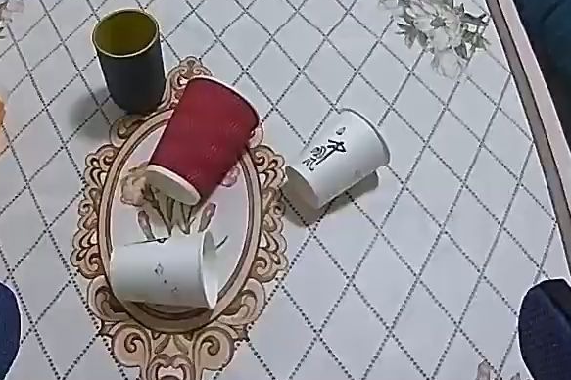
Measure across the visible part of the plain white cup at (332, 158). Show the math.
Real size ≈ 6.3 cm
Endpoints: (316, 134), (351, 187)
Size in the image = √((351 - 316)² + (187 - 134)²) = 64 px
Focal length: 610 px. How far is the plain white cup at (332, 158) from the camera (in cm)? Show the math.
Distance from the camera = focal length × real size / size in the image = 610 × 6.3 / 64 = 60.0 cm
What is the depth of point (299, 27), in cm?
77.9
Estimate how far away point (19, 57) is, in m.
0.743
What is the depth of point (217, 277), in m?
0.570
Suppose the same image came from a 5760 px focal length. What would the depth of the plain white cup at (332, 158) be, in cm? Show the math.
Distance from the camera = focal length × real size / size in the image = 5760 × 6.3 / 64 = 567.0 cm
